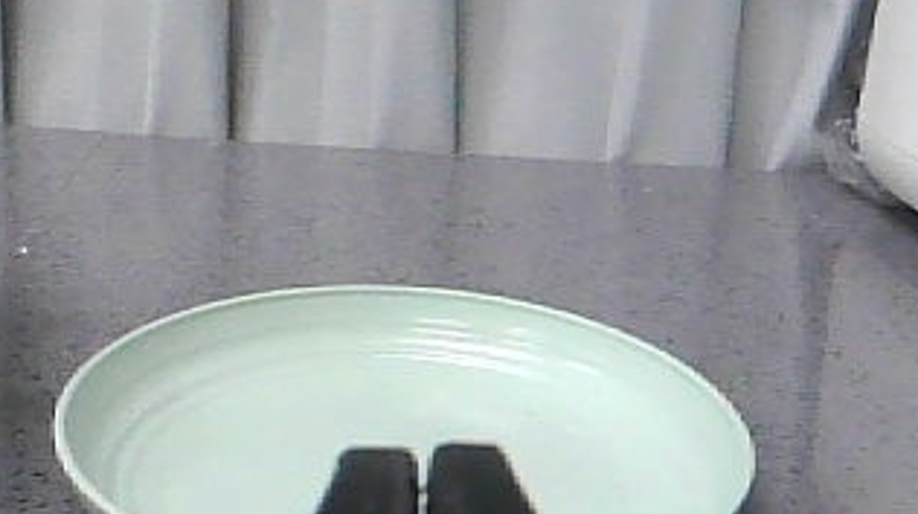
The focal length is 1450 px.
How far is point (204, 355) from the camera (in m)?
0.472
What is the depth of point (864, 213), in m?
0.742
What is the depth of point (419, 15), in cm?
78.6
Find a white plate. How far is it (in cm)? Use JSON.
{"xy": [204, 434], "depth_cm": 43.5}
